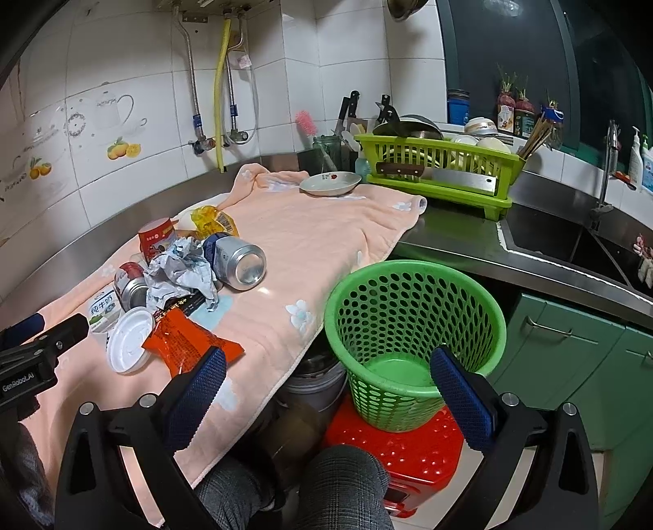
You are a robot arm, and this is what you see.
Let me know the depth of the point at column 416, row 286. Approximately 45.5 cm.
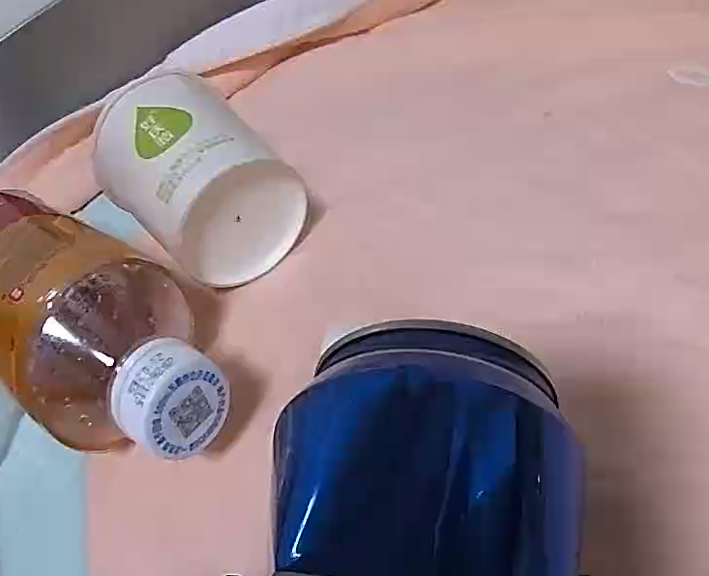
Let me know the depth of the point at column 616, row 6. Approximately 33.4 cm.
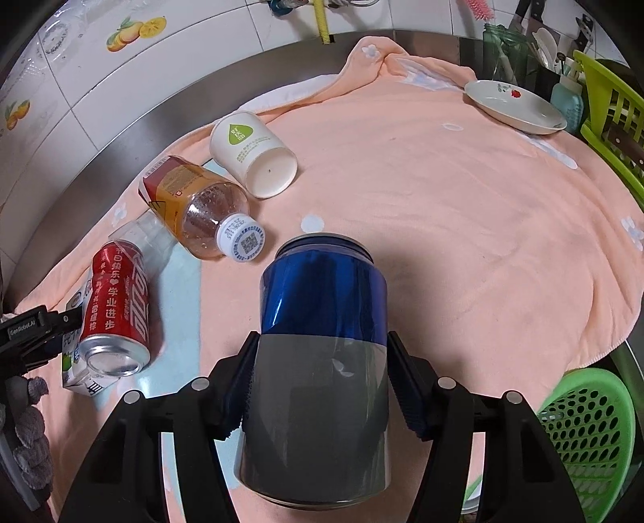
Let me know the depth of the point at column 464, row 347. Approximately 12.3 cm.
